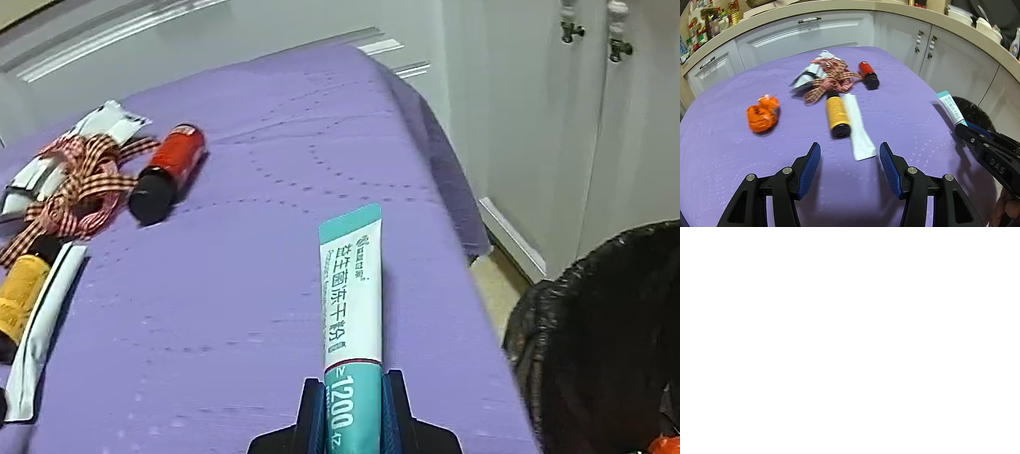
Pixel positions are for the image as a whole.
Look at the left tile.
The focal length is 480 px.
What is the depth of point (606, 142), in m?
0.507
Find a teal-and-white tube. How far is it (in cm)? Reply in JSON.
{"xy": [348, 309], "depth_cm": 13.2}
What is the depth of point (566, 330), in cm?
24.0
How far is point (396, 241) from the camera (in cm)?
18.7
